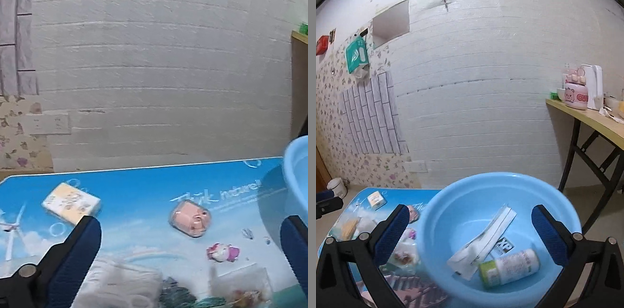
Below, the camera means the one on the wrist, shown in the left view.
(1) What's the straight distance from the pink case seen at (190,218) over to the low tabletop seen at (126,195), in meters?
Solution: 0.100
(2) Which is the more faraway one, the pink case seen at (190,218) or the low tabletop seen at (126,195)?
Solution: low tabletop
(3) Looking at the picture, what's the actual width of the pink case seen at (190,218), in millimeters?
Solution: 47
